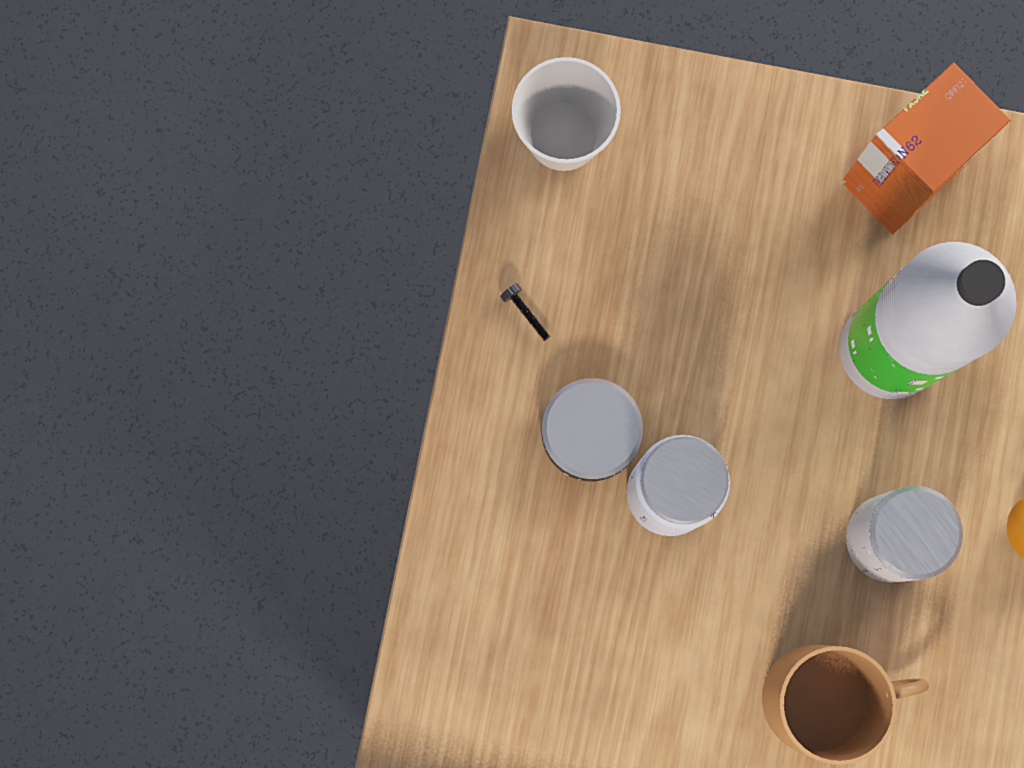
Q: I'm trying to figure out if the can seen at (x=591, y=429) or point (x=887, y=79) is closer to the camera. Which? Answer in a sentence.
A: The can seen at (x=591, y=429) is in front.
Q: Any idea how far point (x=846, y=309) is from the box seen at (x=924, y=148)? Tell me briefly.
A: Just about 0.2m.
Q: which of the box seen at (x=924, y=148) and point (x=210, y=347) does the camera see from farther away
Answer in a sentence.
A: Point (x=210, y=347) is further.
Q: From the camera, how far is the bolt seen at (x=524, y=309)? Tell me briefly.
A: Roughly 1.5m.
